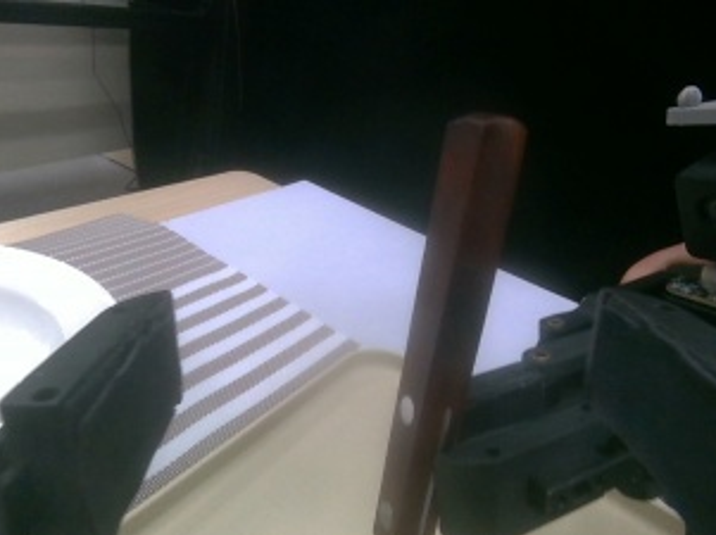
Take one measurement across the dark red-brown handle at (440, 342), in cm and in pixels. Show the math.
Physical span ≈ 1.4 cm
Edge pixels: (410, 337), (477, 349)
Span in the image = √((477 - 410)² + (349 - 337)²) = 68 px
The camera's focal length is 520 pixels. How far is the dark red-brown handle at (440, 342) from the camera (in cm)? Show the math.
Depth = focal length · physical span / span in the image = 520 · 1.4 / 68 = 10.7 cm
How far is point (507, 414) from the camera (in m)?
0.132
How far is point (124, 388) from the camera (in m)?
0.078
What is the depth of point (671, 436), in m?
0.074
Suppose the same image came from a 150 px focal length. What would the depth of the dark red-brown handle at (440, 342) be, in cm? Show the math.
Depth = focal length · physical span / span in the image = 150 · 1.4 / 68 = 3.1 cm
